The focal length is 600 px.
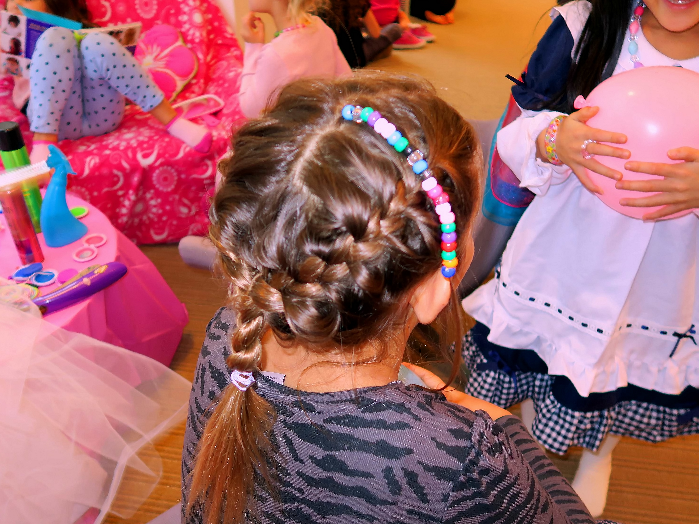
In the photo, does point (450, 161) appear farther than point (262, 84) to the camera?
No

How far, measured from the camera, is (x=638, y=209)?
939 millimetres

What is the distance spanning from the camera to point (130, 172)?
2.22 meters

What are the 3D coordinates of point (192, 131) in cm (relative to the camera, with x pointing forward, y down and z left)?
(227, -50, 60)

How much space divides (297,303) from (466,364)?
3.17ft

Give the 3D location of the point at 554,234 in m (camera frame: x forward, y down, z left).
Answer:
(1.14, -0.05, -0.38)

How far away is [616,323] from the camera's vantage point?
3.61ft

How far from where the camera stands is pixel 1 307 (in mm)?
1181

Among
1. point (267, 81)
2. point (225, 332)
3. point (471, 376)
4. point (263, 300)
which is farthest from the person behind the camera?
point (267, 81)

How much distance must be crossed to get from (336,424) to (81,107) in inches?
83.8

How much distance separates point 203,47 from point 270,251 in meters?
2.37

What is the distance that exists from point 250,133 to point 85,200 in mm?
1779

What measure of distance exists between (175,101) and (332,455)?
2259 mm

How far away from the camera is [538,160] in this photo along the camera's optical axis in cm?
107

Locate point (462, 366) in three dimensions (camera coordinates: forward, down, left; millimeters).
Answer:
(1604, 280, -301)

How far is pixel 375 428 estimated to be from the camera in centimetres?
59

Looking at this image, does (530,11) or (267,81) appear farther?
(530,11)

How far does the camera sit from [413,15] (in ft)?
16.2

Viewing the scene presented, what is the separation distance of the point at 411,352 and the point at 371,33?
360cm

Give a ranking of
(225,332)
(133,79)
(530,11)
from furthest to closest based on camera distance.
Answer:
1. (530,11)
2. (133,79)
3. (225,332)

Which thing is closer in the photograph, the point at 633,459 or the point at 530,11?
the point at 633,459

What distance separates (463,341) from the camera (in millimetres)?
1445

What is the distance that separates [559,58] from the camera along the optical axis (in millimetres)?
1049
